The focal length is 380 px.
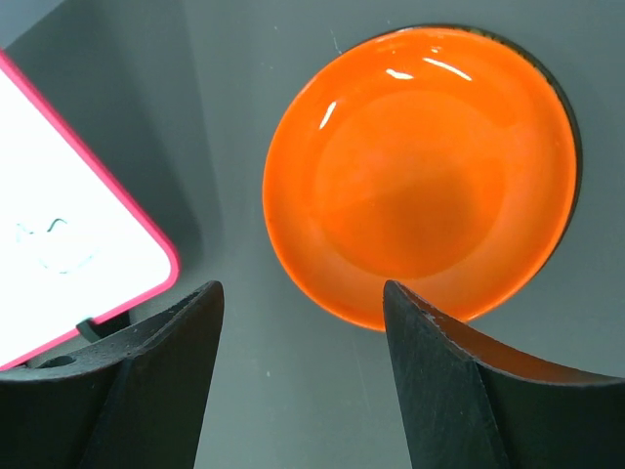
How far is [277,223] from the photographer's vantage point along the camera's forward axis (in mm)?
218

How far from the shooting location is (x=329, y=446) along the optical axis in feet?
0.740

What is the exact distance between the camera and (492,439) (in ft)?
0.205

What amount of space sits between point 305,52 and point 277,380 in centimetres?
21.6

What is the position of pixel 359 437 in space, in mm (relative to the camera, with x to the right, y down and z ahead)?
(27, 114, 218)

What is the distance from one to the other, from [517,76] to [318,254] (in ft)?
0.427

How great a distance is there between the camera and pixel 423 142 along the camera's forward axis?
0.204m

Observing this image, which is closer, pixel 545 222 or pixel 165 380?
pixel 165 380

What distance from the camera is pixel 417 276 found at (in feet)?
0.654

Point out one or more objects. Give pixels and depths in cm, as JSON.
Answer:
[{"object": "orange plate", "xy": [419, 175], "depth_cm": 20.6}]

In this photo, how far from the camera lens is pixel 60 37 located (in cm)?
37.3

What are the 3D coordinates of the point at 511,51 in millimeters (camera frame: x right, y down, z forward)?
(91, -86, 174)

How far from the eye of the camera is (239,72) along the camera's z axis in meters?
0.276

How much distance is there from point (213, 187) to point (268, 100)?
0.239 ft

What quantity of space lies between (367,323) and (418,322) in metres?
0.094

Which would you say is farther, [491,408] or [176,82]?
[176,82]

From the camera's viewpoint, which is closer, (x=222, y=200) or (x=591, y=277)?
(x=591, y=277)

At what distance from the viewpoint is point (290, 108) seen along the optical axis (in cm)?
21.9
